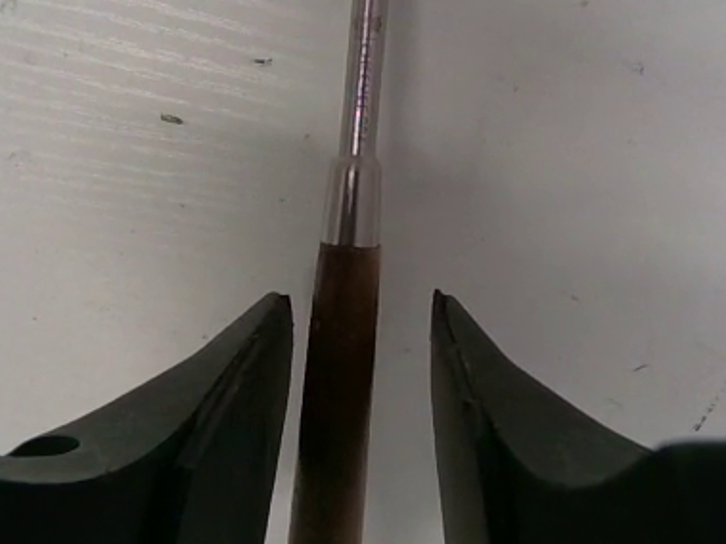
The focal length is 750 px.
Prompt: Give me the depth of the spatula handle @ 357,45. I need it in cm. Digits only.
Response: 14.1

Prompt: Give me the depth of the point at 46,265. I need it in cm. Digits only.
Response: 16.6

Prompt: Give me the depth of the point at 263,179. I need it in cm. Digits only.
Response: 15.6

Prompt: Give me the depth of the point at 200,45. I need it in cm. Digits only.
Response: 14.2

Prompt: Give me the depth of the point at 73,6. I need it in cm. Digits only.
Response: 13.9

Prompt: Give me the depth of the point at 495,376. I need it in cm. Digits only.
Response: 10.1

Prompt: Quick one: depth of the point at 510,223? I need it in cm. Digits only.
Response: 16.0

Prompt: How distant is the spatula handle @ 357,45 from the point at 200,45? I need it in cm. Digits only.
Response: 3.0

